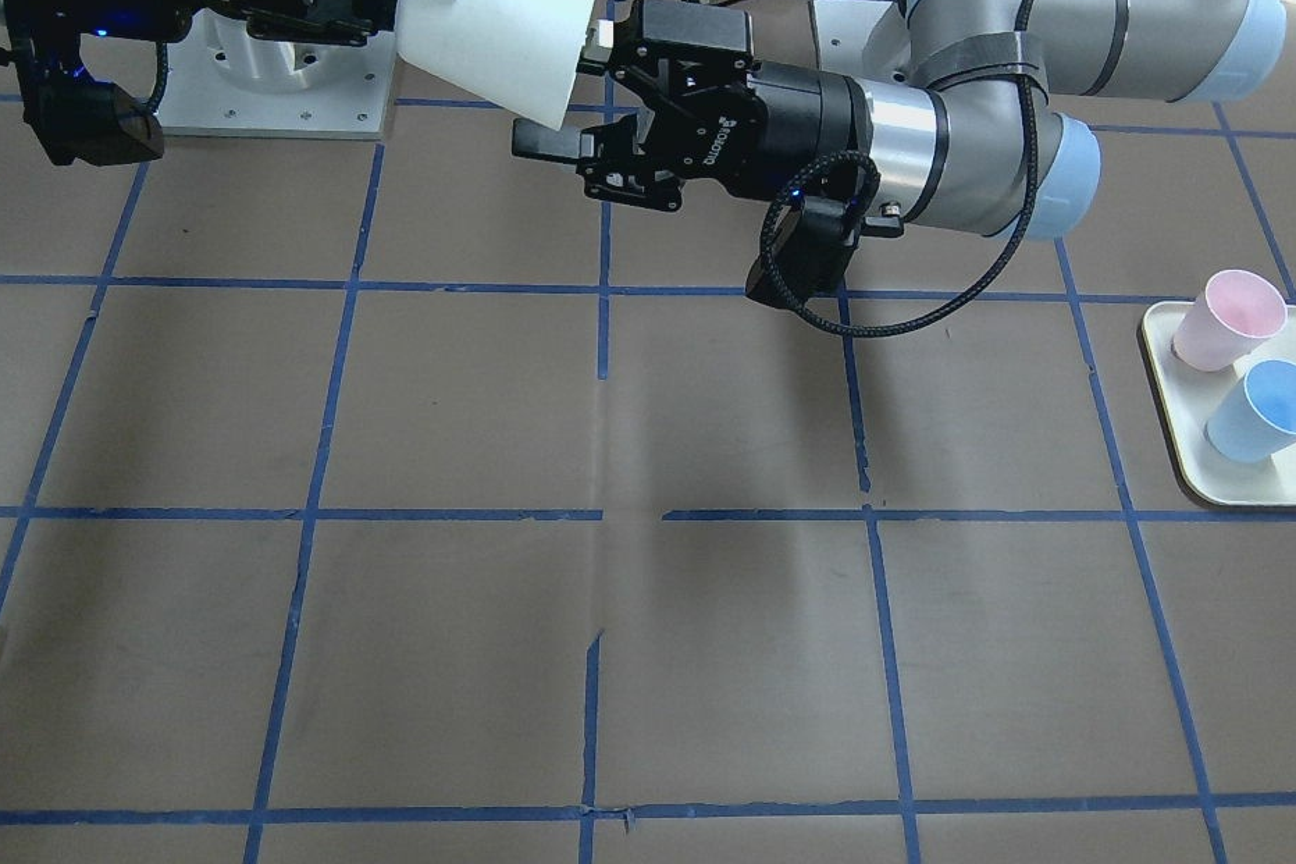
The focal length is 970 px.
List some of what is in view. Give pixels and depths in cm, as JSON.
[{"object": "white plastic cup", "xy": [515, 32], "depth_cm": 43.9}, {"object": "cream plastic tray", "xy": [1264, 401], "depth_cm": 89.5}, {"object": "pink plastic cup", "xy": [1236, 312], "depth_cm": 93.9}, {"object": "blue cup on tray", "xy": [1277, 405], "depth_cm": 89.5}]
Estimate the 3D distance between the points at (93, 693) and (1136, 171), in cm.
112.8
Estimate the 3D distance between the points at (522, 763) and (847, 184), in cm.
50.5
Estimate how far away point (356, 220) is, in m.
1.00
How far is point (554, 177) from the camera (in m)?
1.03
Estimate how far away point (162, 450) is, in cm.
86.4
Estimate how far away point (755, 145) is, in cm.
50.6
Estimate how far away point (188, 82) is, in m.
1.06
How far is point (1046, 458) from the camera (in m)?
0.90
